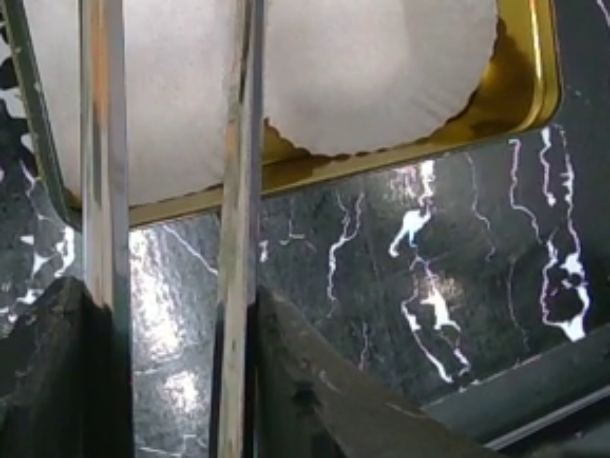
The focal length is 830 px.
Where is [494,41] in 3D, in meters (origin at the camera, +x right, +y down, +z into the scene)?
(0.067, -0.067, 0.303)

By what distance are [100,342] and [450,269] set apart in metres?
0.250

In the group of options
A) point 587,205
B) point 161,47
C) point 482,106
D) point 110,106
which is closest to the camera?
point 110,106

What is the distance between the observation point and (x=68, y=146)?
247 mm

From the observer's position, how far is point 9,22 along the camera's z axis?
0.215 m

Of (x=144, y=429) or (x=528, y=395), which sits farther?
(x=528, y=395)

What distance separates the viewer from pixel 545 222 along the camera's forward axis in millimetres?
360

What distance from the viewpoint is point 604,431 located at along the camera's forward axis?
39.3 cm

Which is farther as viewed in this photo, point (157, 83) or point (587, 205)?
point (587, 205)

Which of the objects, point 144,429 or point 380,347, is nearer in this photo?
point 144,429

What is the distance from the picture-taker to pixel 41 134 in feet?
0.734

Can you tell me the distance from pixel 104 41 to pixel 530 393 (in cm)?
31.0

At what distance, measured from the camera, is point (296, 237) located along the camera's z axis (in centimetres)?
31.7

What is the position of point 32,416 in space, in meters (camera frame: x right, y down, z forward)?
(-0.028, 0.019, 0.082)

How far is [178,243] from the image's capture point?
299mm

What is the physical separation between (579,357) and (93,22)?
1.064 feet

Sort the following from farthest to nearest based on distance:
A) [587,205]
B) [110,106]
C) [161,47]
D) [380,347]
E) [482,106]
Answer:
[587,205] > [380,347] > [482,106] > [161,47] > [110,106]

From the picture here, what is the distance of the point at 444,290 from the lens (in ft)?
1.139

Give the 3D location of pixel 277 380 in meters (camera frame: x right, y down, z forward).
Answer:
(-0.004, 0.018, 0.099)

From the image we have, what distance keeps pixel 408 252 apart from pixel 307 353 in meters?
0.234

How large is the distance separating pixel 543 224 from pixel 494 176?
1.29 inches

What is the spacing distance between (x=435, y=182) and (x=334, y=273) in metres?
0.054

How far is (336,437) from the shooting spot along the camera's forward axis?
7.9 cm
